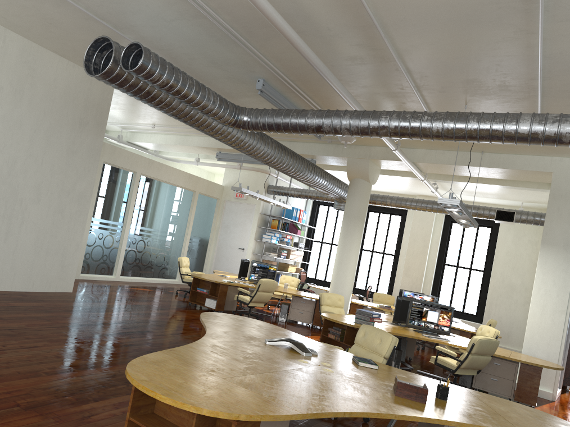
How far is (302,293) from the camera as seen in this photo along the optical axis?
42.5ft

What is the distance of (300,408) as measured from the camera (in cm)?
324

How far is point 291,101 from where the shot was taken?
9.41m

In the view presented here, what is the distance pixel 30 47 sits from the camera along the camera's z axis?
801 cm

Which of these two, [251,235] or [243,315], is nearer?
[243,315]

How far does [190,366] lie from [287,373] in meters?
0.87

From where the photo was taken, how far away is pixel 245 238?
54.7 feet

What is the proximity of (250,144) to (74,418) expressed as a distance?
5.98 meters

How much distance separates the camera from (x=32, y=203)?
8479 mm

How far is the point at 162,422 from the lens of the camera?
10.9ft

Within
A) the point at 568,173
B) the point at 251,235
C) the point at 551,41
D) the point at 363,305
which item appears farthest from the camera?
the point at 251,235

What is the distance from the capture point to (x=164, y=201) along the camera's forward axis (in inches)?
571

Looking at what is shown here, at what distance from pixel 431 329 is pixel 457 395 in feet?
16.1

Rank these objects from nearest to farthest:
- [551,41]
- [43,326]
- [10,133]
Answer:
[551,41], [43,326], [10,133]

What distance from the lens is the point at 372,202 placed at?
48.4 feet

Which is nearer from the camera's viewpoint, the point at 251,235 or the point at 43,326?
the point at 43,326

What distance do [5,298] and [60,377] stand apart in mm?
3797

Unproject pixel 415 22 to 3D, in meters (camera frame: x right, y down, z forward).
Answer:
(1.40, -2.10, 5.86)

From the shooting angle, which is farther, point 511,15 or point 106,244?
point 106,244

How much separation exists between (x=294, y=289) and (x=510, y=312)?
274 inches

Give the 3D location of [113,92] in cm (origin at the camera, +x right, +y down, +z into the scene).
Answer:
(-354, -253, 994)

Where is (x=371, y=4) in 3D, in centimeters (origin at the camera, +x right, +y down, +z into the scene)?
(89, -222, 555)

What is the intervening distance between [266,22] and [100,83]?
15.8 ft
